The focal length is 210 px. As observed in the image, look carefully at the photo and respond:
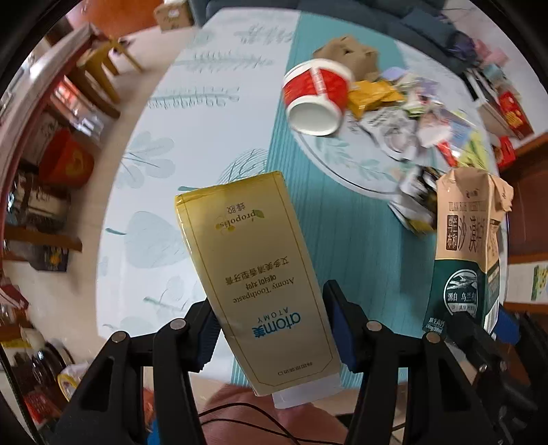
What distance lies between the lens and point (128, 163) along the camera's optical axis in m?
0.194

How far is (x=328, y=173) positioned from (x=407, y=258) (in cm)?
12.6

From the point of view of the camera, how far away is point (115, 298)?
17.4 cm

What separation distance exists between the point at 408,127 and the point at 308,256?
240 millimetres

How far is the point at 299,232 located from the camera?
0.092 m

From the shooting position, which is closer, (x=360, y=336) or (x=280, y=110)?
(x=360, y=336)

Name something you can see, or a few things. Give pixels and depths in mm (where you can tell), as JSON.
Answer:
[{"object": "red bin", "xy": [64, 161]}, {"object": "yellow toothpaste box", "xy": [253, 273], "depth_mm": 89}]

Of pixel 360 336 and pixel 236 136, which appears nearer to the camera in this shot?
pixel 360 336

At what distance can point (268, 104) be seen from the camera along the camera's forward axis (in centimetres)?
20.9

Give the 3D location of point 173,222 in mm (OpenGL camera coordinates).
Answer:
(-97, 9, -188)

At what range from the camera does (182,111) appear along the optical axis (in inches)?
8.06

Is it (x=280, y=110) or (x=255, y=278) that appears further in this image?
(x=280, y=110)

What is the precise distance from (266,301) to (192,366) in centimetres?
4.3

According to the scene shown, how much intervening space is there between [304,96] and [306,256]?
0.143 meters

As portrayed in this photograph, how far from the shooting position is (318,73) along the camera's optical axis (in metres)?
0.159

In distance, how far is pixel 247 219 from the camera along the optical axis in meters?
0.089

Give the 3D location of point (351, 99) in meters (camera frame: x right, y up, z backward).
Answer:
(0.087, 0.148, -0.192)

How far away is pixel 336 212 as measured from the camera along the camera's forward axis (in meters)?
0.196
